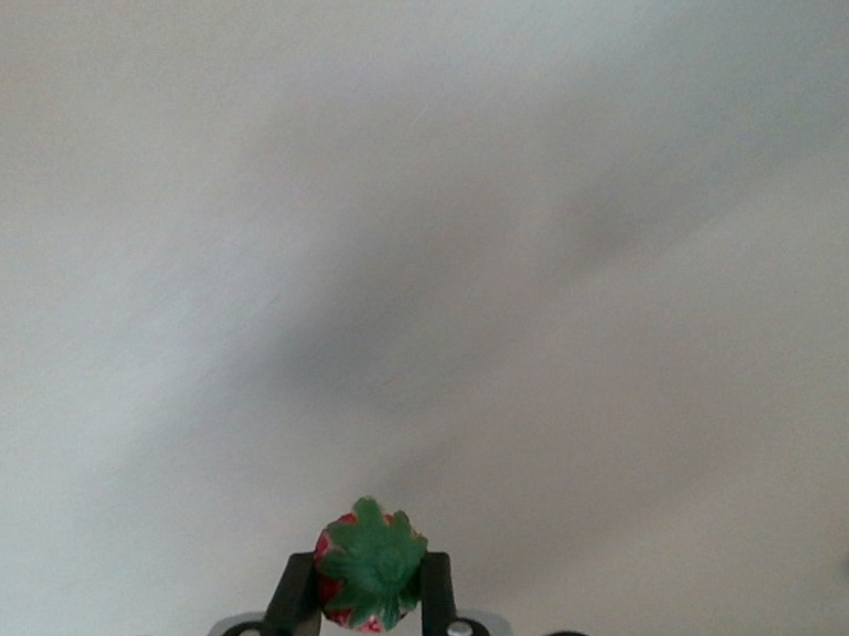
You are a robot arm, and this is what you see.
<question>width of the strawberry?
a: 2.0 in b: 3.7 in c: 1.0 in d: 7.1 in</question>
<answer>c</answer>
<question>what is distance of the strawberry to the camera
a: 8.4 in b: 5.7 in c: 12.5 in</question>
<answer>b</answer>
